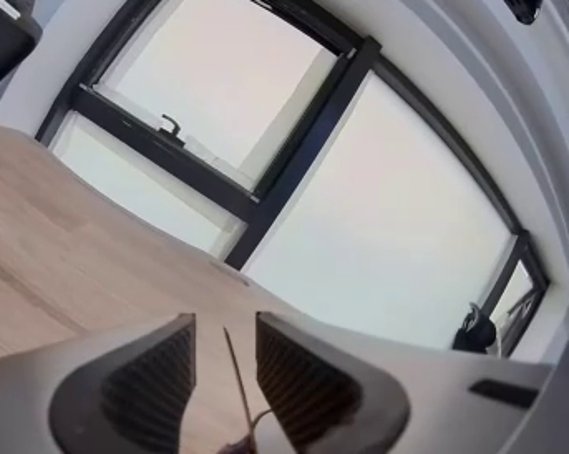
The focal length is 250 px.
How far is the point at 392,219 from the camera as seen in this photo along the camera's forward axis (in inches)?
45.41

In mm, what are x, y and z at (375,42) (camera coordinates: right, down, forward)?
(413, -734, 869)

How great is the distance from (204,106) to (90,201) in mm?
595

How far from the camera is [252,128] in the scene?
0.889 meters

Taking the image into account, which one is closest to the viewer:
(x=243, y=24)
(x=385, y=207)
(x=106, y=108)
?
(x=106, y=108)

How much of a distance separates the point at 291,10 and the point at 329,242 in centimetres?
95.4

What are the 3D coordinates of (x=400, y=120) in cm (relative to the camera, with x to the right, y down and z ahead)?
(54.6, -46.6, 106.8)

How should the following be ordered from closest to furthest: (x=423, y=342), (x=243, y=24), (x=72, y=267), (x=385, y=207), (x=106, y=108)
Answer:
(x=72, y=267) → (x=106, y=108) → (x=243, y=24) → (x=385, y=207) → (x=423, y=342)

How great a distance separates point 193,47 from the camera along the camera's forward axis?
74.6cm

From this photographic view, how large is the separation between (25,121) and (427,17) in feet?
4.645

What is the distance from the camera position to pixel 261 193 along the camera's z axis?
0.892m

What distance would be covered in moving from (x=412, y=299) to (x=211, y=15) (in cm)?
161.8

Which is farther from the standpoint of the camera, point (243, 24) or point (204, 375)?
point (243, 24)

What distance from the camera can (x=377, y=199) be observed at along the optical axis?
3.635 ft

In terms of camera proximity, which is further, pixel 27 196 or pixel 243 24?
pixel 243 24

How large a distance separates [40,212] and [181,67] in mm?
779

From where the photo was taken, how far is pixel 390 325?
4.267 ft

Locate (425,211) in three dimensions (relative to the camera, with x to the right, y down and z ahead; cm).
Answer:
(69.5, -6.3, 120.5)

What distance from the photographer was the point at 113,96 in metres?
0.697

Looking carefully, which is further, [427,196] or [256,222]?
[427,196]

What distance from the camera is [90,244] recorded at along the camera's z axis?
0.284 meters

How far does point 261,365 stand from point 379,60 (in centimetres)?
120.0

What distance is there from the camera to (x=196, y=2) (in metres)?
0.700
